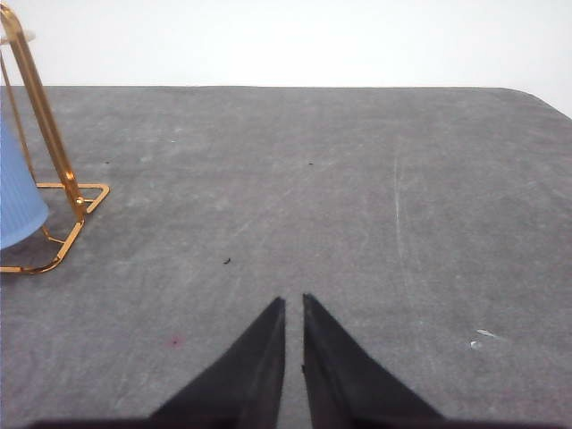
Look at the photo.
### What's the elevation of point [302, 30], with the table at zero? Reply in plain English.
Point [302, 30] is 0.087 m above the table.

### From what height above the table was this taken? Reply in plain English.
The lens's height over the table is 0.205 m.

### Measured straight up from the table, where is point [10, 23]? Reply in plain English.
Relative to the table, the height of point [10, 23] is 0.160 m.

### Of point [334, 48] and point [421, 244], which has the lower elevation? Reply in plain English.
The one that's lower is point [421, 244].

